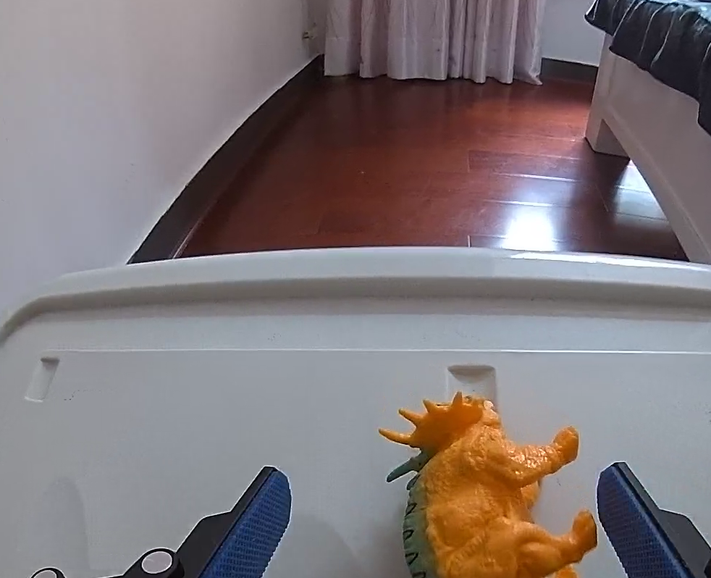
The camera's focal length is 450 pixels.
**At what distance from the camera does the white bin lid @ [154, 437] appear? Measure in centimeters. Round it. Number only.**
17

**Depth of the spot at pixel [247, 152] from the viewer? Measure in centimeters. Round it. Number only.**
120

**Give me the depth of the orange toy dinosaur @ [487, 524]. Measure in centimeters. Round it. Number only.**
10

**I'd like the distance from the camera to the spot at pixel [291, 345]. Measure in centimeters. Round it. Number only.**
19

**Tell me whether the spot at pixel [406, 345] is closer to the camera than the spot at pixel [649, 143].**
yep

